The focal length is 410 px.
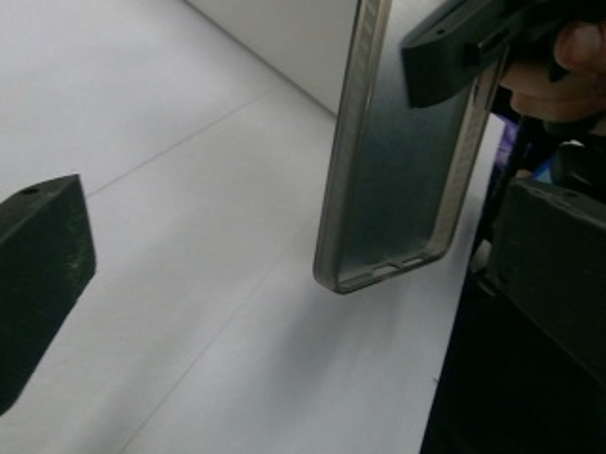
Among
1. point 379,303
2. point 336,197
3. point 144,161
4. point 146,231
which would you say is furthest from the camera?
point 379,303

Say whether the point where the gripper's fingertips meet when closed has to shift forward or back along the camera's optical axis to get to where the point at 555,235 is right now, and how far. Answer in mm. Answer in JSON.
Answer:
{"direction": "back", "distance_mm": 30}

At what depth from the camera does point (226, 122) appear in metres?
0.278

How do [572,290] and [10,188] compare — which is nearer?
[572,290]

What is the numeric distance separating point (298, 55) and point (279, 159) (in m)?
0.101

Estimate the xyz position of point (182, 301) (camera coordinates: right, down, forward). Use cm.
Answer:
(-5.6, 3.4, 18.5)

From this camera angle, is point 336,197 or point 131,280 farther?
point 131,280

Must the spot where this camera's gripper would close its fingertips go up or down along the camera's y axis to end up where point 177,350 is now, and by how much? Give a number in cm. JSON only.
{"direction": "down", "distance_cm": 5.7}

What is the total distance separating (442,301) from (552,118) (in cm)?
12.2

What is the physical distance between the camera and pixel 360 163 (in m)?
0.142

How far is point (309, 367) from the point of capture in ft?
0.646

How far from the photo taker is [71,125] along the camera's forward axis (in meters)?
0.213

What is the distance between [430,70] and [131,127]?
0.172 metres

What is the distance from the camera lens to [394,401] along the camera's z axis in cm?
20.9

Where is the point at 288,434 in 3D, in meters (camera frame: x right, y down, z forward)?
(-0.006, 0.088, 0.173)

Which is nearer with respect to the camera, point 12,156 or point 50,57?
point 12,156

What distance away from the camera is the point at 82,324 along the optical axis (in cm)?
15.8

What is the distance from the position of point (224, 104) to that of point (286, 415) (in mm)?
208

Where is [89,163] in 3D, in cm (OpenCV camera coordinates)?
(-11.1, -3.3, 20.5)

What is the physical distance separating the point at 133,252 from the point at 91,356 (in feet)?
0.171

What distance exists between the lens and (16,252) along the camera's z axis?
62mm

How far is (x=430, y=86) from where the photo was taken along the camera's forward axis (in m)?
0.141

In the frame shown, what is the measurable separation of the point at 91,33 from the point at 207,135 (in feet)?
0.363

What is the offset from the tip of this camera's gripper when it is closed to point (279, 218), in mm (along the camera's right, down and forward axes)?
(-9, -1, 139)

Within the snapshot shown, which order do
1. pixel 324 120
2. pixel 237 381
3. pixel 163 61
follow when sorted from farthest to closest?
pixel 324 120, pixel 163 61, pixel 237 381

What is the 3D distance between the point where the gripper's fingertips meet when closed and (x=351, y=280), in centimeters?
5.6

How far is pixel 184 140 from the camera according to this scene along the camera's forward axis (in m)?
0.248
